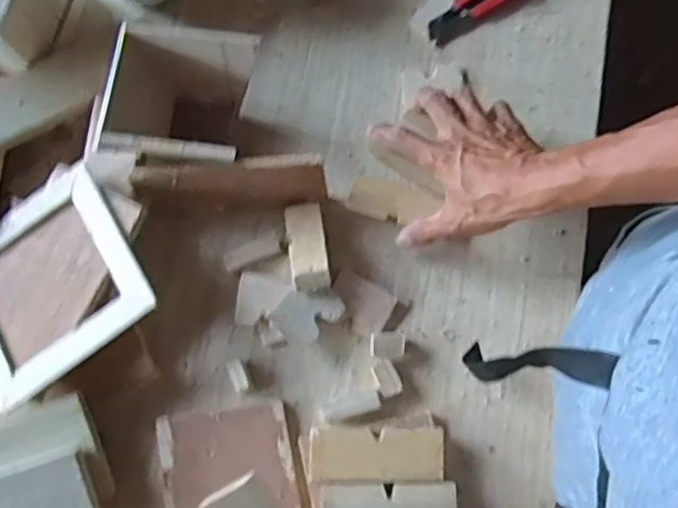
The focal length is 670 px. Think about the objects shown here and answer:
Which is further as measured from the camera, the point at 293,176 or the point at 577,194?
the point at 293,176

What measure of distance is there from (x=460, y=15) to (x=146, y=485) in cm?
51.7

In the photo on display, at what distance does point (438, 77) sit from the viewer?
2.103 feet

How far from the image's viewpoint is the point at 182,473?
560mm

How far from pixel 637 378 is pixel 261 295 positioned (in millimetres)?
334

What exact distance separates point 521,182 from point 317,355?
0.736ft

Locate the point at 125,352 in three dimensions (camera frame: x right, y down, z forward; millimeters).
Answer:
(-180, 84, 568)

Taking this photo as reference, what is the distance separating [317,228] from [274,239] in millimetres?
39

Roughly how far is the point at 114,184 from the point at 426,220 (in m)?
0.27

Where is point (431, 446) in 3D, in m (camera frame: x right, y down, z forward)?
(0.076, 0.158, 0.537)

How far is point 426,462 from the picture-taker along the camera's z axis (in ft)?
1.75

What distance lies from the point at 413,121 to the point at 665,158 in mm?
250

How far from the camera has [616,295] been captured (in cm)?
41.0

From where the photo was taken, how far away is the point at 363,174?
2.041 ft

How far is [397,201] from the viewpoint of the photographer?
59.3 cm

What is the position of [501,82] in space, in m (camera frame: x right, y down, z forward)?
(0.156, -0.164, 0.641)

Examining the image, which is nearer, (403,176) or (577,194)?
(577,194)

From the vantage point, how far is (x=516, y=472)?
54.6 centimetres

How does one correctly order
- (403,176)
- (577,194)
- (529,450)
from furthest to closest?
1. (403,176)
2. (529,450)
3. (577,194)

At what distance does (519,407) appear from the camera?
1.827 feet

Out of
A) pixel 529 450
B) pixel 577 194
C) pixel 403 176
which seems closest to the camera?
pixel 577 194

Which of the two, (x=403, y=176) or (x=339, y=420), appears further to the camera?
(x=403, y=176)

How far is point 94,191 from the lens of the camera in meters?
0.57
